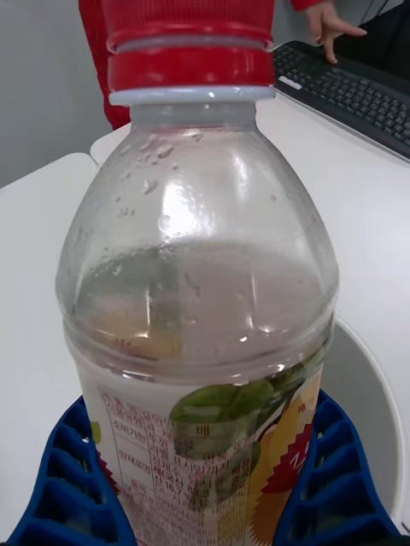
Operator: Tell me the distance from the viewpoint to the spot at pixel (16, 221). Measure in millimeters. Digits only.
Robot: 609
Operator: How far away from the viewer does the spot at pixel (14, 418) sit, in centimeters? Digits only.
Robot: 44.6
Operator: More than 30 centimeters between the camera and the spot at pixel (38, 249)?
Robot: yes
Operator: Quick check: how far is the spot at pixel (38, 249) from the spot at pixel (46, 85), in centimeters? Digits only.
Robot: 94.7
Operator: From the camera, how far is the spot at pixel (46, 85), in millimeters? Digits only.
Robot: 1207
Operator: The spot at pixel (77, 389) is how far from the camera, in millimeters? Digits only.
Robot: 458
